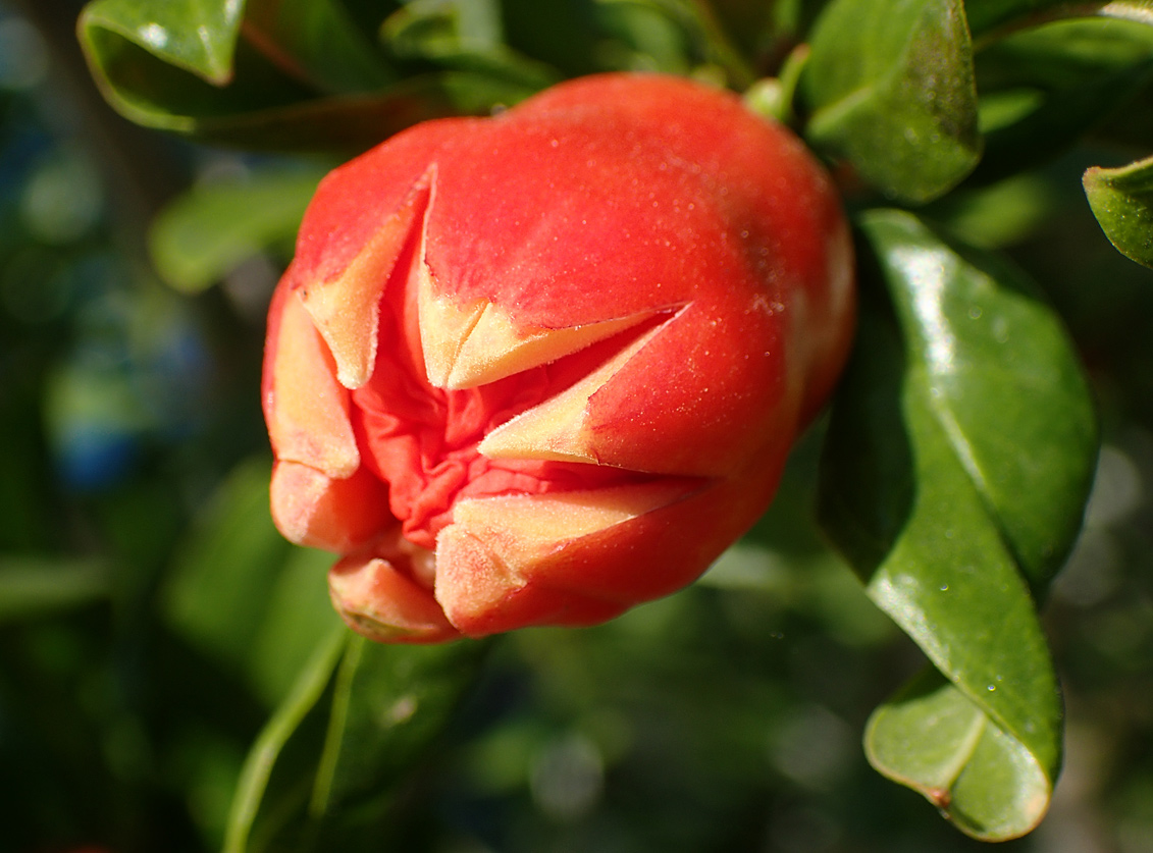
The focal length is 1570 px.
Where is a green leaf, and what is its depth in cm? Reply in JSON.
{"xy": [962, 501], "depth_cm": 7.2}
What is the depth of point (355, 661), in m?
0.079
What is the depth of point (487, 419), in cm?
6.3
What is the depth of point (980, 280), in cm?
7.5
